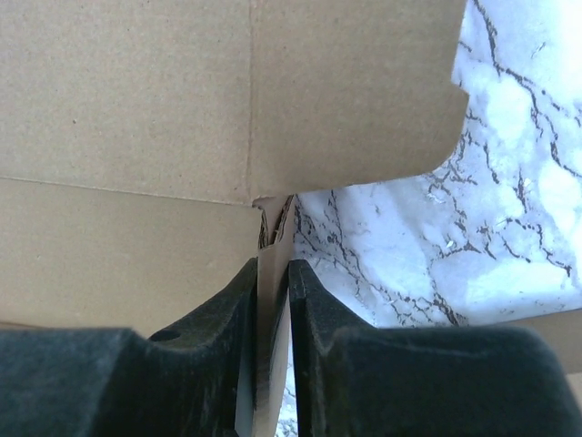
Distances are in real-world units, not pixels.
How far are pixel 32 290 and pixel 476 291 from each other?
22.4 cm

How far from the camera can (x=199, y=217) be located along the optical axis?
0.156 metres

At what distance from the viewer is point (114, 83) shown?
97 mm

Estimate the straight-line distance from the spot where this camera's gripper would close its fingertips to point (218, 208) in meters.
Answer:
0.034

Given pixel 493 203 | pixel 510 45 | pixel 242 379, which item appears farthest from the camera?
pixel 493 203

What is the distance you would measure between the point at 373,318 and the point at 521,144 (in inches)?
3.71

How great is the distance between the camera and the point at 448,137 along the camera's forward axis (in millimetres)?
89

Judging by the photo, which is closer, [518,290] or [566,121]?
[566,121]

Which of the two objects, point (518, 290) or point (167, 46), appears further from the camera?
point (518, 290)

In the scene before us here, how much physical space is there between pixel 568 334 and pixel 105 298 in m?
0.213

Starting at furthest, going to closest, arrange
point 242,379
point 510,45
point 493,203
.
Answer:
1. point 493,203
2. point 510,45
3. point 242,379

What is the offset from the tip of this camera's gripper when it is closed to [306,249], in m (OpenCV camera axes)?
(0.013, -0.005, 0.008)

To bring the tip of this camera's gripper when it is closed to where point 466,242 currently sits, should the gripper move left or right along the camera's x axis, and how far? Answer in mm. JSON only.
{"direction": "right", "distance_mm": 77}

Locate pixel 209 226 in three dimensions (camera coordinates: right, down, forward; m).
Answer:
(-0.037, 0.003, 0.158)

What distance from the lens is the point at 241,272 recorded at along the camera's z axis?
0.123 m

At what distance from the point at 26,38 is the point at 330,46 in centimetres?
8.2

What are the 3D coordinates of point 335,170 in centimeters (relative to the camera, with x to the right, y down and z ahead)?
(1.1, -1.3, 9.6)

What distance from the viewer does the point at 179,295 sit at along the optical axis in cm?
17.9

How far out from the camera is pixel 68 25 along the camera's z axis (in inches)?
3.65

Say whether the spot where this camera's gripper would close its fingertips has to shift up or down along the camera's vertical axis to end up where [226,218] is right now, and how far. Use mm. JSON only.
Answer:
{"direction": "up", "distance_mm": 19}

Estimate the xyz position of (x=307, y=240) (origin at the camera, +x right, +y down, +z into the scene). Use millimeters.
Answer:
(7, 9, 155)

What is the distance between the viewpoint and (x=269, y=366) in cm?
12.2

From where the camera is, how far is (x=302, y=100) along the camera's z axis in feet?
0.295

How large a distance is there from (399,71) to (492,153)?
6.4cm

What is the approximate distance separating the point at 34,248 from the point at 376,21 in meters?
0.188

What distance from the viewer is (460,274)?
150mm
